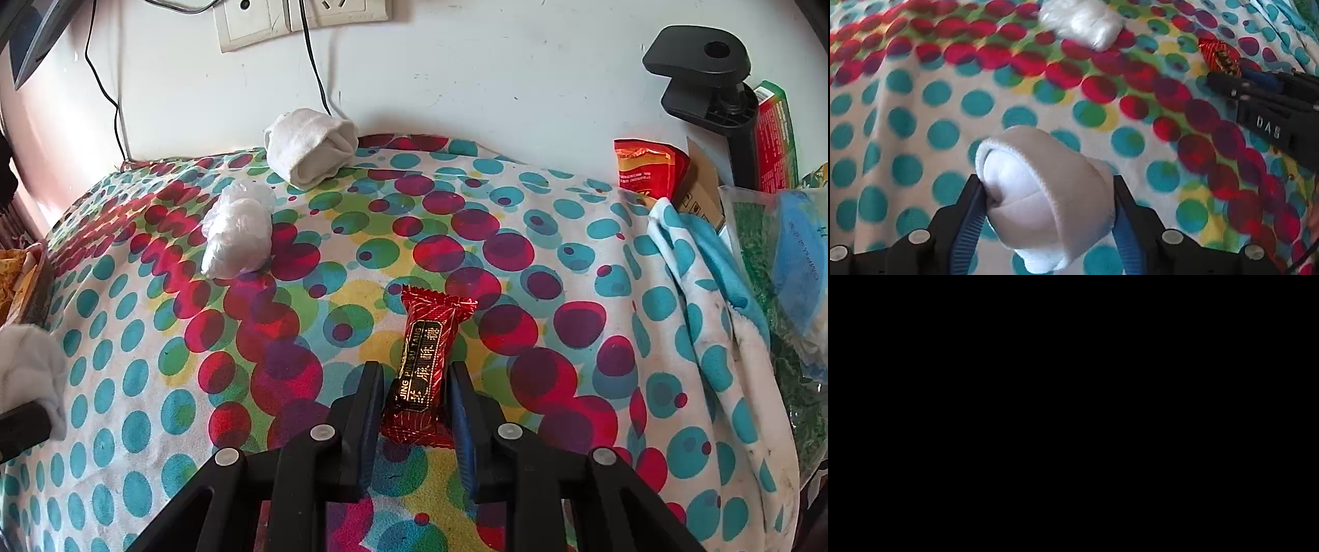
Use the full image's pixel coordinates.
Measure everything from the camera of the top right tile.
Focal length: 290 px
[request] width check, the rolled white sock near [1044, 202] vs 8 cm: is it wider
[reply] no
[request] hey which is further back, the candy near [1219, 57] or the rolled white sock near [1044, 202]
Tell me briefly.
[reply] Farther: the candy
